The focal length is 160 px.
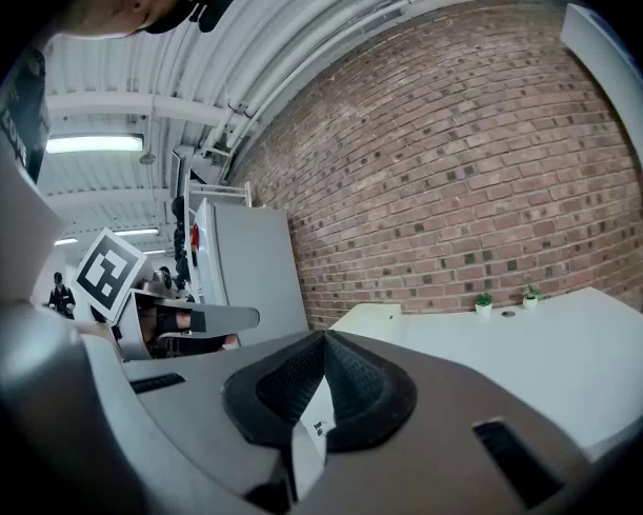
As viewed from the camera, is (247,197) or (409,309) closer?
(409,309)

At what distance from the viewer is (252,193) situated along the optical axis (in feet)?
5.27

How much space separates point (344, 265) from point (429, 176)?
2.109 ft

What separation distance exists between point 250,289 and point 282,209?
715 millimetres

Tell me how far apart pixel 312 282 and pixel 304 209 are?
1.743 feet

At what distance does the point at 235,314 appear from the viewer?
5.46 inches

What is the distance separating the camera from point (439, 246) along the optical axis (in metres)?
0.59

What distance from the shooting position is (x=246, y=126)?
1.23 metres

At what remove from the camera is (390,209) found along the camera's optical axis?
0.71 metres

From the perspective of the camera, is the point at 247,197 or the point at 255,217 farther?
the point at 247,197

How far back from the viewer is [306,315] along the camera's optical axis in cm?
122.2

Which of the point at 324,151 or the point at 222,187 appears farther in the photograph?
the point at 222,187

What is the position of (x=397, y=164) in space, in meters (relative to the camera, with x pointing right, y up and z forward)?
(0.366, 0.446, 0.654)

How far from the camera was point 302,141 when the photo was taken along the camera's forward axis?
1.03 m

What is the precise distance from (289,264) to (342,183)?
0.63 meters

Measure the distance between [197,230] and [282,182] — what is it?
751mm

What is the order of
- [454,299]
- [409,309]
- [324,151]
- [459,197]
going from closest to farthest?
1. [459,197]
2. [454,299]
3. [409,309]
4. [324,151]

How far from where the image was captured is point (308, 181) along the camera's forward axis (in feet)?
3.40

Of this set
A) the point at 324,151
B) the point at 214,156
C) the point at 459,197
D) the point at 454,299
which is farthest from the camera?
the point at 214,156

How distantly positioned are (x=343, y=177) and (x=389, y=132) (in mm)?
354

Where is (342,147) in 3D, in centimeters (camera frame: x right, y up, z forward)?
(12.5, 65.6, 83.1)

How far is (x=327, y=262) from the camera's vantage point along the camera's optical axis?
101.5 centimetres

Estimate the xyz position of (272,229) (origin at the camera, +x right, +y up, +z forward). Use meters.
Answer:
(-0.329, 0.188, 1.020)
